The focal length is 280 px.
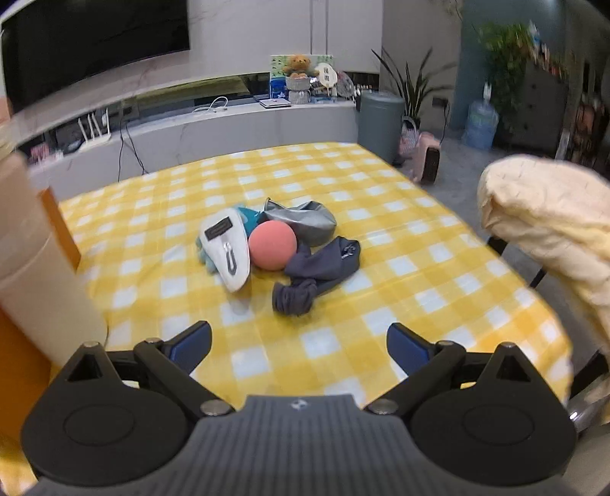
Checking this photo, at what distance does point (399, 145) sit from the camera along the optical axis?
1.451m

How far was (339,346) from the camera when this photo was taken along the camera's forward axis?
0.212m

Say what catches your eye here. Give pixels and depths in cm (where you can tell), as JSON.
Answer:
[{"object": "coral ball", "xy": [272, 246], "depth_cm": 26.5}, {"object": "dark grey socks", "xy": [317, 271], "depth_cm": 26.0}, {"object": "grey pouch", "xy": [305, 219]}, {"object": "yellow check tablecloth", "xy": [381, 214], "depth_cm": 35.5}]

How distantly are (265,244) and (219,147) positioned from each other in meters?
1.286

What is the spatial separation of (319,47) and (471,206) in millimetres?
1253

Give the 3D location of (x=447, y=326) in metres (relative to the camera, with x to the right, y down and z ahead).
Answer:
(0.126, 0.062, 0.218)

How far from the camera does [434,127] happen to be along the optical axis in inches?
77.36

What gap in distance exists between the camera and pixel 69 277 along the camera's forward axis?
17.1 centimetres

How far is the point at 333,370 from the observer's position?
195 millimetres

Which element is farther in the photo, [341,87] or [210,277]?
[341,87]

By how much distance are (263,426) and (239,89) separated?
1.742 metres

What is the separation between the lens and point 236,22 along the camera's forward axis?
116.2cm

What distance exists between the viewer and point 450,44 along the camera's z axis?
152.0cm

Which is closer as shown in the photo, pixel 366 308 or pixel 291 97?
pixel 366 308

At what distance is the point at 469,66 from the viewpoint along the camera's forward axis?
5.466ft

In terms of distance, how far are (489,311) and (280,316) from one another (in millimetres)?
198

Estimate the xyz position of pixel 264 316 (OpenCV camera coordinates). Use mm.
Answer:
(-30, 52, 234)

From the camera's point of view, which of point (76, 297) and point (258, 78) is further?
point (258, 78)
